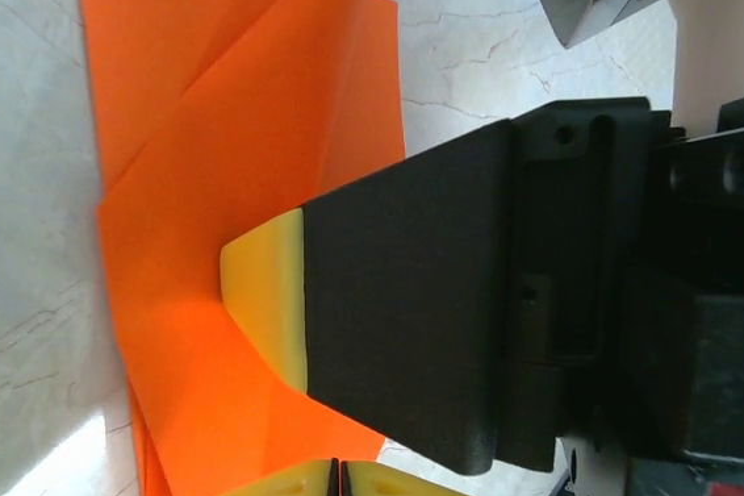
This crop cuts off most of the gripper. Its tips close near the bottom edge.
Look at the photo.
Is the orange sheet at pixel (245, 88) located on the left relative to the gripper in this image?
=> Yes.
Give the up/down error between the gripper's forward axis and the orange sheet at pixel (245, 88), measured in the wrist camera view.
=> 6.2 centimeters up.
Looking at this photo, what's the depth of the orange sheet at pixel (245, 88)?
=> 12.3 centimeters.
